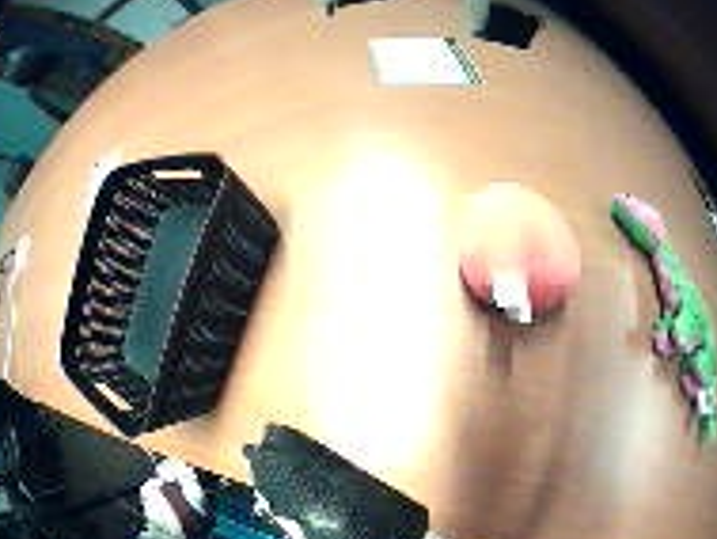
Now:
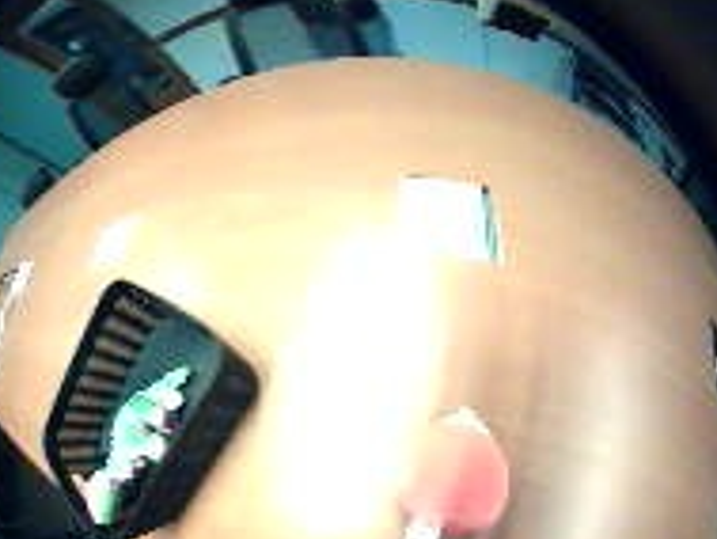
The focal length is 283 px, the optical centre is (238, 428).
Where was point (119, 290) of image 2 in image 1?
[116, 180]
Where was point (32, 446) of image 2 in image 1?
[58, 390]
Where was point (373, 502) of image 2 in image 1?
[439, 312]
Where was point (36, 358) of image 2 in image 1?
[47, 309]
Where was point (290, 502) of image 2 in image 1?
[342, 338]
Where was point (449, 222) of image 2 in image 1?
[426, 65]
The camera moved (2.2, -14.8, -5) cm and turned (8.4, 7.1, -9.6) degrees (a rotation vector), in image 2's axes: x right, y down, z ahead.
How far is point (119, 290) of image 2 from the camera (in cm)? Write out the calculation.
Match in image 1: (116, 180)
Lens distortion: too large to triangulate
Depth by eye ≈ 43.6 cm
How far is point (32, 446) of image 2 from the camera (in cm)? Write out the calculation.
Match in image 1: (58, 390)
Lens distortion: too large to triangulate
Depth by eye ≈ 80.4 cm
